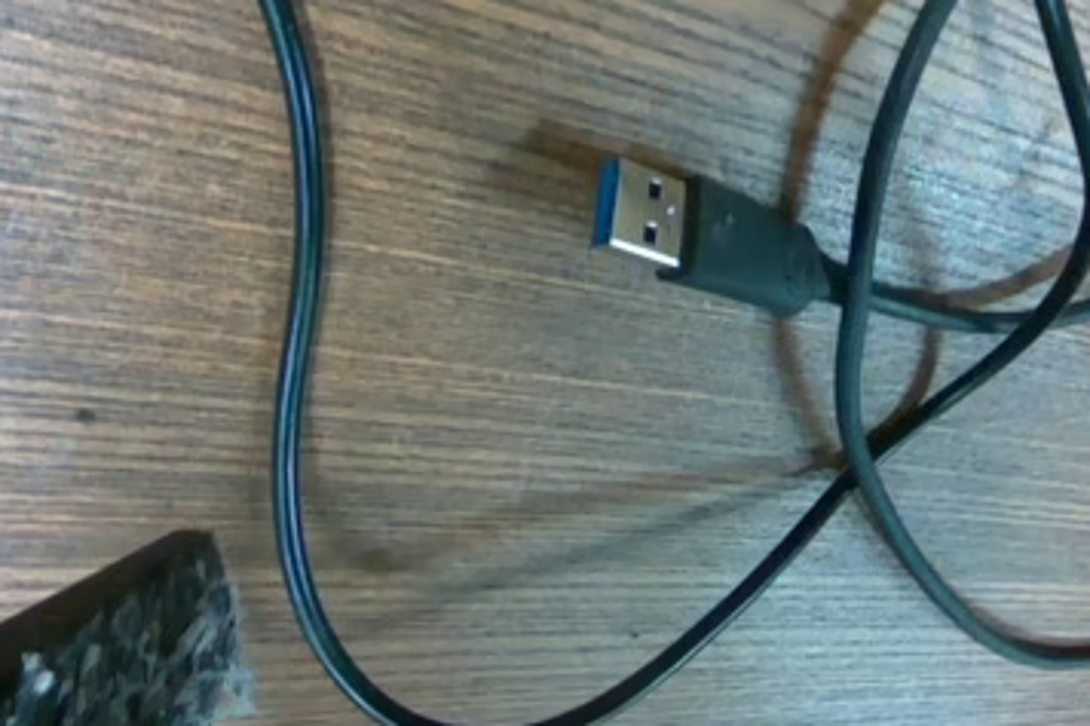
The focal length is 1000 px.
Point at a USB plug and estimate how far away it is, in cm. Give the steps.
Location: (727, 249)
Edges: (695, 285), (726, 189)
Span in the image = √((726 − 695)² + (285 − 189)²) = 101 px
Real span ≈ 1.4 cm
Distance = focal length × real span ÷ span in the image = 1000 × 1.4 ÷ 101 = 13.9 cm
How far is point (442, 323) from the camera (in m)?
0.14
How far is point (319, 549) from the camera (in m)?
0.14
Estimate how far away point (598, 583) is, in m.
0.16
